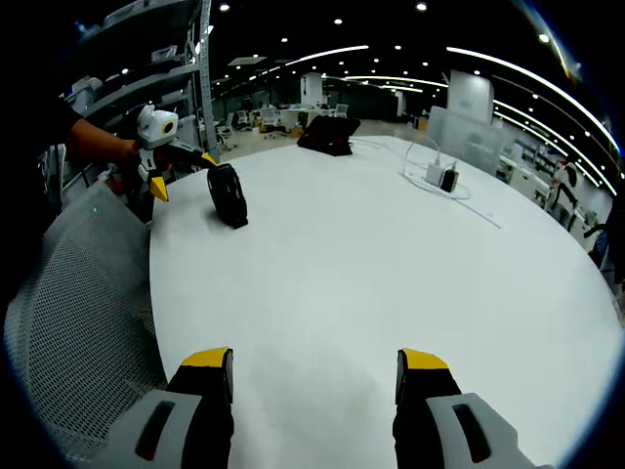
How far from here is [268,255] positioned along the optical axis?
24.7cm

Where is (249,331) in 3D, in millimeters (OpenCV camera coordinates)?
(-59, 76, 172)

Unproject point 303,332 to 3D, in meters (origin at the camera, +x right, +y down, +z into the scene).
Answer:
(-0.010, 0.075, 0.173)

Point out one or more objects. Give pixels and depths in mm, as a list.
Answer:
- tape measure (227, 193): 289 mm

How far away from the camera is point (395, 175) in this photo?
1.451 feet

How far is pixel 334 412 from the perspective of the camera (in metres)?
0.118

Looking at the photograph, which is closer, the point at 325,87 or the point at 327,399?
the point at 327,399

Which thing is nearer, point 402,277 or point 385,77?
point 402,277

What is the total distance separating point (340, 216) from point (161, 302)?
272mm

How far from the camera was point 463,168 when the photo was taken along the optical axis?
57.0 centimetres

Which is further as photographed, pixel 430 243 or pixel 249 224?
pixel 249 224

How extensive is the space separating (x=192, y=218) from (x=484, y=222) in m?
0.554

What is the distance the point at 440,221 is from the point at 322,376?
301mm

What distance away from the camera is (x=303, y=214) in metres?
0.312

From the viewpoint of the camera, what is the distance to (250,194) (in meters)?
0.370

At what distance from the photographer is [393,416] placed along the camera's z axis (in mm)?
111

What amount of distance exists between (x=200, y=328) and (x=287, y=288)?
0.100m

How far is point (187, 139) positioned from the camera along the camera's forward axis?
43.54 inches
